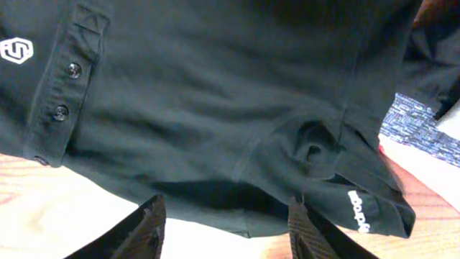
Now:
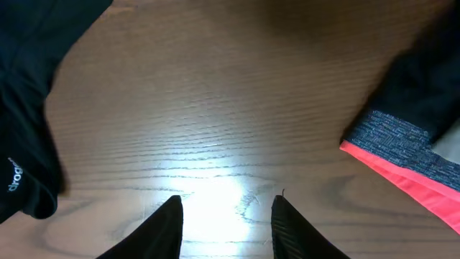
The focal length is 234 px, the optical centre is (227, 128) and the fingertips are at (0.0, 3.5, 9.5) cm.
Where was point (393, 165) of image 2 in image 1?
[395, 143]
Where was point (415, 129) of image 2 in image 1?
[418, 105]
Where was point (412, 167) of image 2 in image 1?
[413, 144]
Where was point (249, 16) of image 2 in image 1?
out of view
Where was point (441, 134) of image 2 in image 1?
[445, 111]
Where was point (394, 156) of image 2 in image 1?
[395, 133]
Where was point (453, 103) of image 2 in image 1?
[458, 79]
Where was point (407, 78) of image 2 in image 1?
[412, 53]
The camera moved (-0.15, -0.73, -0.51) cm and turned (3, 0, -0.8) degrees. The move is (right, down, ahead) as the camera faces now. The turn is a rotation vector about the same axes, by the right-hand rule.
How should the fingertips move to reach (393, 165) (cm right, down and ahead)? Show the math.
Same point in image 1: (395, 143)
Lens distortion: small
With the camera's turn undone = (395, 143) rotated by (-3, 0, 0.8) degrees = (396, 158)
Parallax in y = 158 - 165 = -7 px, too small to triangulate
Depth by eye ≈ 20.4 cm
Right of the camera = (x - centre x) · depth / focal length = (393 - 227) · 20.4 / 234 = 14.5 cm
Down from the camera = (y - centre y) · depth / focal length = (165 - 128) · 20.4 / 234 = 3.2 cm
Offset = (right, down, depth) - fingertips = (14.5, 3.2, 20.4) - (0.0, 3.5, 9.5) = (14.5, -0.3, 10.9) cm
Between the fingers? no
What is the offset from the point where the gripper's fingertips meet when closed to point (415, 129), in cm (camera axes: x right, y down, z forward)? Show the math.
Same point in image 1: (418, 105)
Lens distortion: small
With the camera's turn undone = (418, 105) rotated by (-3, 0, 0.8) degrees = (418, 120)
Parallax in y = 120 - 129 = -9 px, too small to triangulate
Depth by eye ≈ 19.5 cm
Right of the camera = (x - centre x) · depth / focal length = (415 - 227) · 19.5 / 234 = 15.7 cm
Down from the camera = (y - centre y) · depth / focal length = (129 - 128) · 19.5 / 234 = 0.1 cm
Offset = (right, down, depth) - fingertips = (15.7, 0.1, 19.5) - (0.0, 3.5, 9.5) = (15.7, -3.4, 10.0) cm
Between the fingers? no
